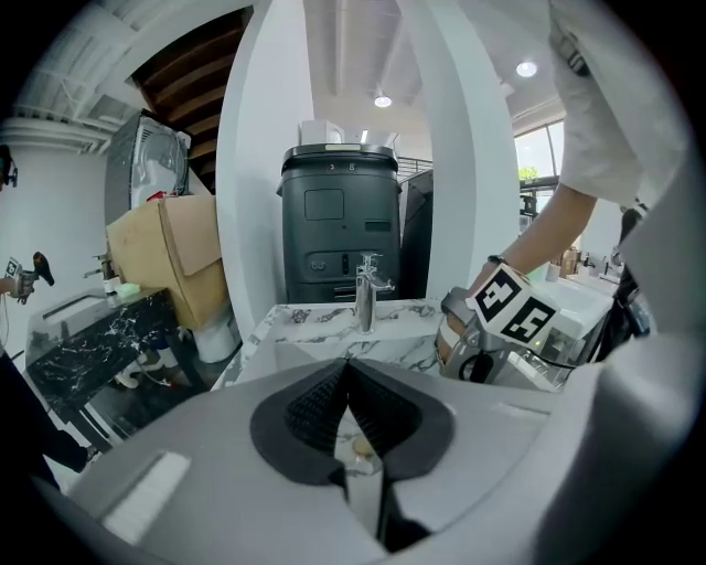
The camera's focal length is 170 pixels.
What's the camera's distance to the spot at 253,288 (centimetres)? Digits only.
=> 69.4
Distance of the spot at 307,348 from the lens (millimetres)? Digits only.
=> 332
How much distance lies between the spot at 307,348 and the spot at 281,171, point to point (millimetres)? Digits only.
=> 726
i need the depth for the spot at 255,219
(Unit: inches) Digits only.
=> 27.8
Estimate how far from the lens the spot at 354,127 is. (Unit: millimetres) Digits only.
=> 3884
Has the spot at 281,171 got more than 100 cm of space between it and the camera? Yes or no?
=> No.
